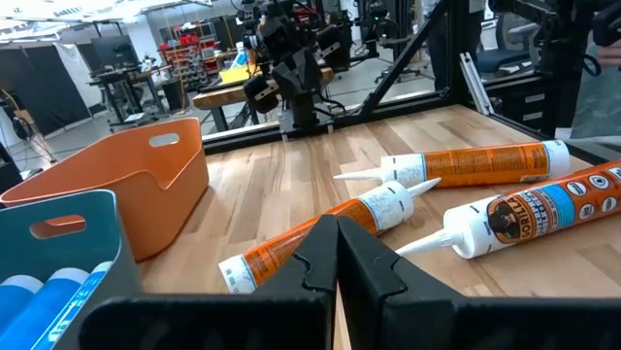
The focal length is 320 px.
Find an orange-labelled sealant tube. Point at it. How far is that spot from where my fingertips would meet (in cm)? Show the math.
Where the fingertips would meet: pixel (342, 233), depth ≈ 11.0 cm
Orange-labelled sealant tube: pixel (529, 161), depth ≈ 38.2 cm
Forward = object depth - fingertip depth = 38.2 - 11.0 = 27.2 cm
Right of the fingertips ≈ 25.5 cm
Down from the fingertips ≈ -3.9 cm
Total distance = sqrt(forward^2 + right^2 + down^2) = sqrt(27.2^2 + 25.5^2 + (-3.9)^2) = 37.5 cm
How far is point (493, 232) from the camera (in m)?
0.287
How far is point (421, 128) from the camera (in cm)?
65.3
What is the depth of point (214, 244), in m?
0.426
